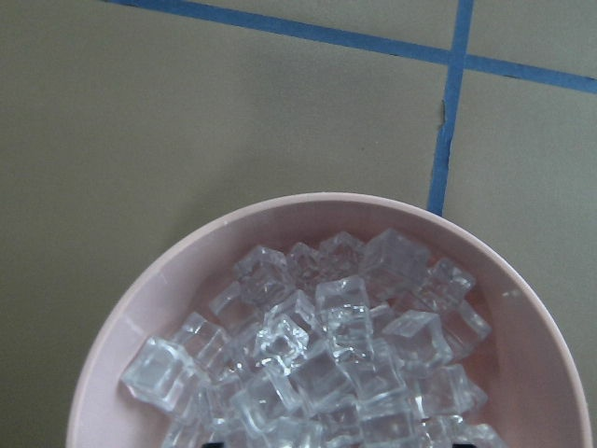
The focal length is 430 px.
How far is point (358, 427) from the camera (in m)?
0.201
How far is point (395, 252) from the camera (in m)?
0.204
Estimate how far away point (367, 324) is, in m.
0.206
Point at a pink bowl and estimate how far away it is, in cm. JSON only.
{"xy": [525, 369], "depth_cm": 19.2}
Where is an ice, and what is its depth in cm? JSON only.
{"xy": [413, 335], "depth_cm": 20.6}
